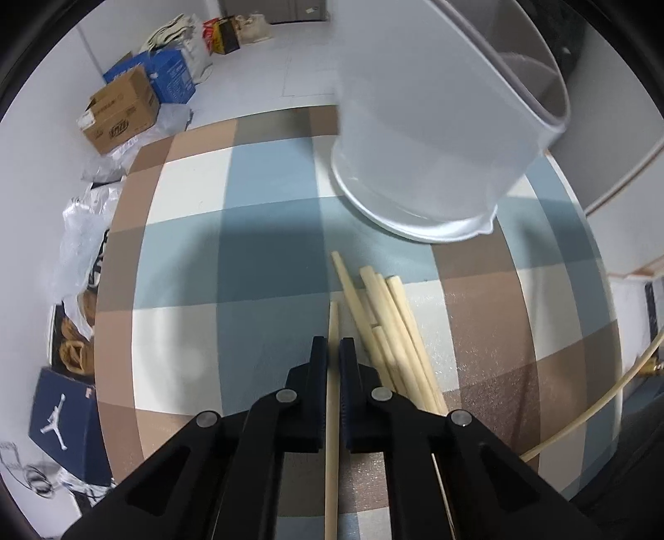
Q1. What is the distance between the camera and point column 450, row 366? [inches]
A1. 4.8 in or so.

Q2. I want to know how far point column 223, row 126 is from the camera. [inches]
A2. 7.0 in or so.

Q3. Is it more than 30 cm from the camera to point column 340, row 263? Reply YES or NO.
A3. NO

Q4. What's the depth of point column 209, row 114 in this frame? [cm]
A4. 77.3 cm or so.

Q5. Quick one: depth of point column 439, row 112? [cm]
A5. Roughly 6.1 cm.

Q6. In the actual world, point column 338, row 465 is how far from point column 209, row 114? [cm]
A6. Just about 113.1 cm.

